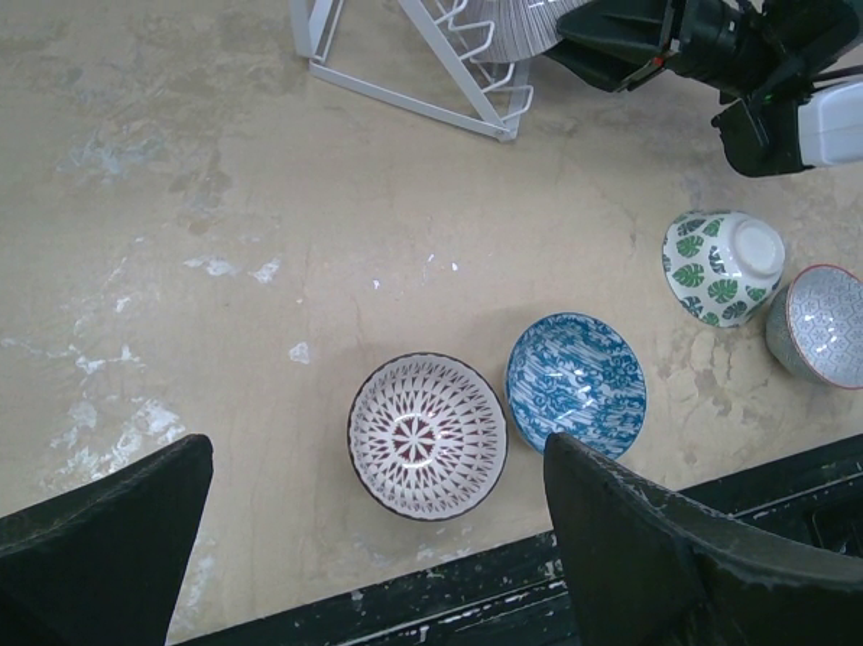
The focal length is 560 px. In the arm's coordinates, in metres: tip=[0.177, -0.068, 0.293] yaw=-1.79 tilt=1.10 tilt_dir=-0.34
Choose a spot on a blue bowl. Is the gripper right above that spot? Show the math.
Blue bowl: pixel (576, 379)
Going straight down, the gripper lands at: (298, 480)
Gap right in the picture: about 0.225 m
Gap up in the picture: about 0.084 m
Picture right, in the arm's axes = (cos(yaw), sin(yaw)) = (cos(-1.79), sin(-1.79)) = (-0.217, -0.976)
Picture up, in the arm's axes = (-sin(yaw), cos(yaw)) = (0.976, -0.217)
Move = gap right * picture right + gap up * picture up = 0.225 * (-0.217, -0.976) + 0.084 * (0.976, -0.217) = (0.033, -0.238) m
Target = tip + move = (0.177, -0.068) + (0.033, -0.238) = (0.210, -0.306) m
Distance to move = sqrt(0.033^2 + (-0.238)^2) = 0.240 m
Lined up (within 0.02 m)? 0.240 >= 0.02, so no
